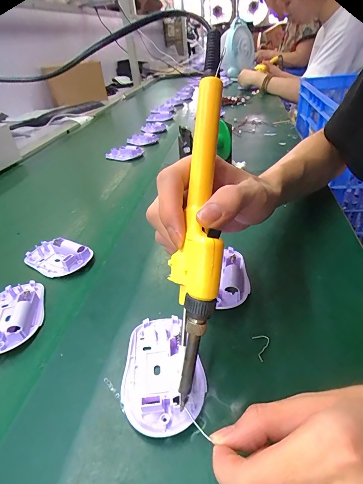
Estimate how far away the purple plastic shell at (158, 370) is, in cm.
22.6
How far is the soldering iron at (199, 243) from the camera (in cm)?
18.7
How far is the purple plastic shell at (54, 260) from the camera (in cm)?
36.5
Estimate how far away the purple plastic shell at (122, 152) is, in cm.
69.3
